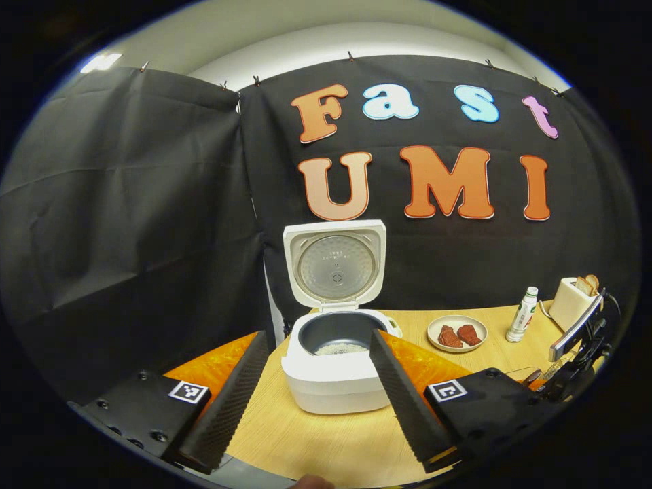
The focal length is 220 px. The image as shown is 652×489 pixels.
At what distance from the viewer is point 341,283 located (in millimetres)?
555

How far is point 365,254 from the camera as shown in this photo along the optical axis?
519 millimetres

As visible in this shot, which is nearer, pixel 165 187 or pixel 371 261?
pixel 371 261

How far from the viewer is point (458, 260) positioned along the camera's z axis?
28.80 inches

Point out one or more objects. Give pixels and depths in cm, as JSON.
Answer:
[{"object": "cooker", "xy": [337, 373], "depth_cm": 27.9}]

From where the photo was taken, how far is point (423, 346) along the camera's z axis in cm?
54.4

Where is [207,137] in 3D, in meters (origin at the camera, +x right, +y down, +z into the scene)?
(-0.548, -0.576, 0.793)

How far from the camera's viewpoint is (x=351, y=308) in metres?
0.572

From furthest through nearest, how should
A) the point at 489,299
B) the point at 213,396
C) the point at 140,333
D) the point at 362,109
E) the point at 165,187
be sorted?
the point at 362,109 > the point at 489,299 > the point at 165,187 > the point at 140,333 > the point at 213,396

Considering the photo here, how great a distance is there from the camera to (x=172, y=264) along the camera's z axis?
0.627 meters

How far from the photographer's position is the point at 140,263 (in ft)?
1.656

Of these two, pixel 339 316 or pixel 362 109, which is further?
pixel 362 109

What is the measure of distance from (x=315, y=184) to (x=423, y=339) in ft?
2.715

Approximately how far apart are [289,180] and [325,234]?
2.121 feet

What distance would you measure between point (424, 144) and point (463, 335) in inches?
30.23

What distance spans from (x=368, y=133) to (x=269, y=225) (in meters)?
0.700

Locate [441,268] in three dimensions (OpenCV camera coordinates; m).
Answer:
(0.457, 0.106, 0.771)

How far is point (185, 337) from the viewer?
2.015 feet
